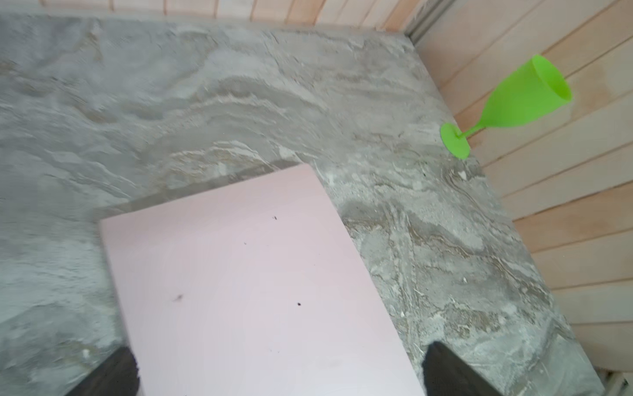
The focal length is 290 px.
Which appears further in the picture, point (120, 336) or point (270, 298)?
point (270, 298)

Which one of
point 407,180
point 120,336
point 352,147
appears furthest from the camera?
point 407,180

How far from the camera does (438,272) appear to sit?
0.465m

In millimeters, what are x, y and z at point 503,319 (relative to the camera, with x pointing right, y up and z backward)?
(285, -175, -499)

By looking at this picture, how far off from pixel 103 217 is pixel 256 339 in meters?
0.190

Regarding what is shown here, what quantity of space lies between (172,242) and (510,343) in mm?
505

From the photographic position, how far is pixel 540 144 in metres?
0.610

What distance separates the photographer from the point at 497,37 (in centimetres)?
62.1

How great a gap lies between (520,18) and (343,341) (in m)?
0.626

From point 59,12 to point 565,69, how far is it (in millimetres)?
774

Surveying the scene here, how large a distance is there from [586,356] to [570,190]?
292mm

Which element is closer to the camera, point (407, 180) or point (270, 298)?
point (270, 298)

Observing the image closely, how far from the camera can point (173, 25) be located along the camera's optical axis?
1.263 ft

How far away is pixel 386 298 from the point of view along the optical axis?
1.309ft

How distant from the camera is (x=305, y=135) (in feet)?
1.416

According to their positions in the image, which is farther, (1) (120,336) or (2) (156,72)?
(2) (156,72)

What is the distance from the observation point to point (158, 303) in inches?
10.24

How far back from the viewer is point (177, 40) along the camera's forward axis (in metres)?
0.379

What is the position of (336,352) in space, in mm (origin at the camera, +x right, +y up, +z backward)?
(19, -161, -334)

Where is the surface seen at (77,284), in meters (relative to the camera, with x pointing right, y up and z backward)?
(-0.213, -0.072, -0.235)

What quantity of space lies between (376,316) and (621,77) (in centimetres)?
52.8

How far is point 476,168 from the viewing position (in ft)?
2.042

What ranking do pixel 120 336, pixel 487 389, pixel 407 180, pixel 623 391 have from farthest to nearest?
pixel 623 391 > pixel 407 180 > pixel 120 336 > pixel 487 389
